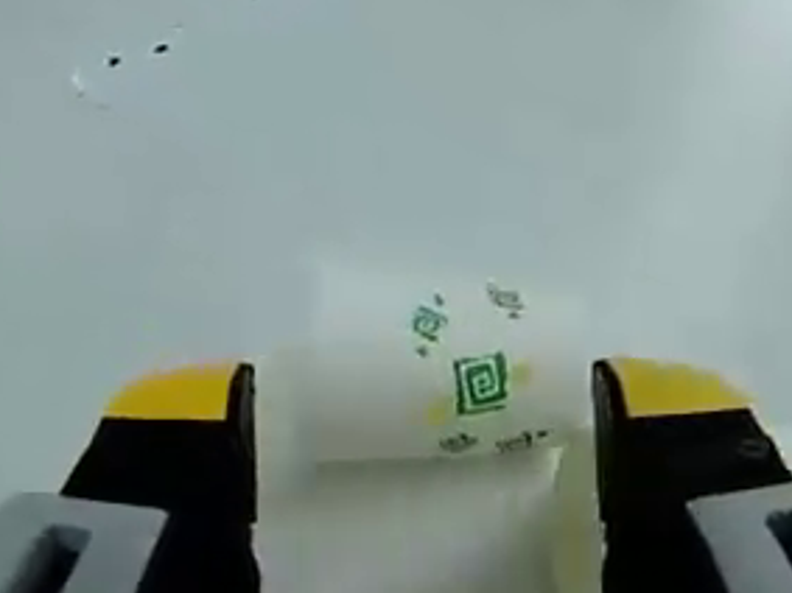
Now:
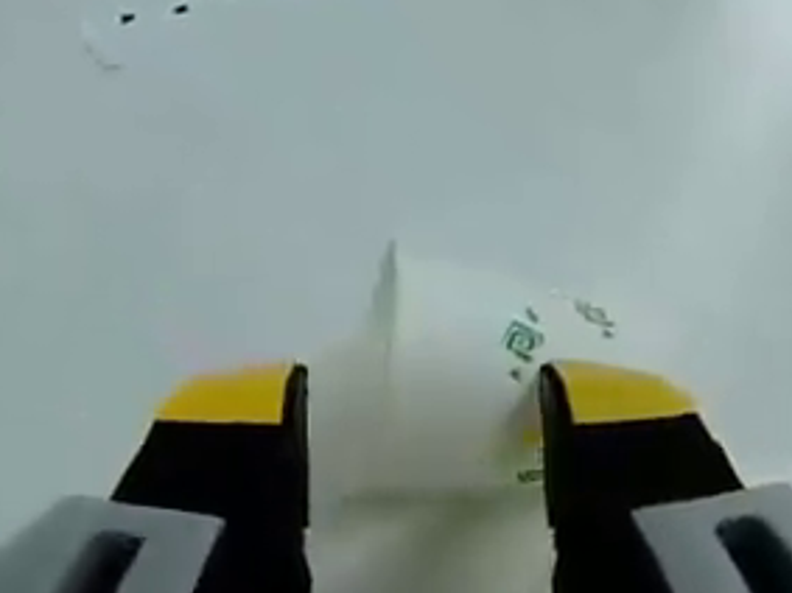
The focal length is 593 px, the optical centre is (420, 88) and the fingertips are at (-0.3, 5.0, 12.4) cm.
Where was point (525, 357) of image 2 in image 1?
[431, 337]
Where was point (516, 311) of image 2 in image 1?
[424, 298]
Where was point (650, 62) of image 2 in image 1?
[614, 52]
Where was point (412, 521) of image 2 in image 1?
[370, 490]
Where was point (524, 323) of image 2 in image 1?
[430, 307]
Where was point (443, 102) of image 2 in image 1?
[409, 113]
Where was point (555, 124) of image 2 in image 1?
[519, 124]
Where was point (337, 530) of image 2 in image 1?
[306, 501]
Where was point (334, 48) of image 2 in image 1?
[305, 72]
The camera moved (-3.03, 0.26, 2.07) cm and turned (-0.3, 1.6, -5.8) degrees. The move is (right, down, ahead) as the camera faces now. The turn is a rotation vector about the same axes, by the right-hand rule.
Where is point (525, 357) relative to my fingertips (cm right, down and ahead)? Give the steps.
Same point in image 1: (431, 337)
Lens distortion: too large to triangulate
Depth by eye ≈ 12.9 cm
Right of the camera ≈ 2.5 cm
Down from the camera ≈ 6.4 cm
From the fingertips = (right, down, depth) − fingertips = (2.5, 6.4, 12.9) − (-0.3, 5.0, 12.4) = (2.8, 1.4, 0.5) cm
Between the fingers? maybe
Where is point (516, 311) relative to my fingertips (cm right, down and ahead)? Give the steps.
Same point in image 1: (424, 298)
Lens distortion: small
With the camera's turn undone = (424, 298) rotated by (0.3, -1.6, 5.8) degrees = (386, 293)
Disparity in x = 386 − 516 = -130 px
Pixels from centre = 386 − 420 = -34 px
Depth = (focal length × move right − pixels from centre × move ahead) ÷ disparity = (593 × (-3.03) − (-34) × 2.07) ÷ (-130) = (-1796.79 − (-70.38)) ÷ (-130) = -1726.41 ÷ (-130) = 13.3 cm
Right of the camera ≈ 2.3 cm
Down from the camera ≈ 5.3 cm
From the fingertips = (right, down, depth) − fingertips = (2.3, 5.3, 13.3) − (-0.3, 5.0, 12.4) = (2.6, 0.3, 0.9) cm
Between the fingers? maybe
